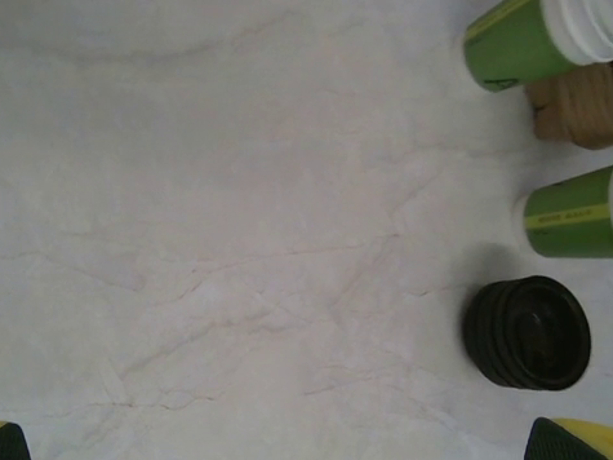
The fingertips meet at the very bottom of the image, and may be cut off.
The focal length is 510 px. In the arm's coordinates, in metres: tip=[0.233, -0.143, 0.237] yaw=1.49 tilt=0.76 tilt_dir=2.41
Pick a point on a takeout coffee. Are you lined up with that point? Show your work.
Takeout coffee: pixel (571, 215)
Going straight down, the gripper lands at: (77, 362)
Error right in the image ≈ 0.371 m
Error up in the image ≈ 0.106 m
Image right, in the arm's axes = (cos(yaw), sin(yaw)) = (cos(1.49), sin(1.49)) = (0.081, 0.997)
Image up, in the arm's axes = (-sin(yaw), cos(yaw)) = (-0.997, 0.081)
Move = error right × image right + error up × image up = 0.371 × (0.081, 0.997) + 0.106 × (-0.997, 0.081) = (-0.076, 0.378) m
Goal = tip + move = (0.233, -0.143) + (-0.076, 0.378) = (0.157, 0.235) m
Distance to move = √((-0.076)² + 0.378²) = 0.386 m
Lined up (within 0.02 m)? 0.386 ≥ 0.02, so no
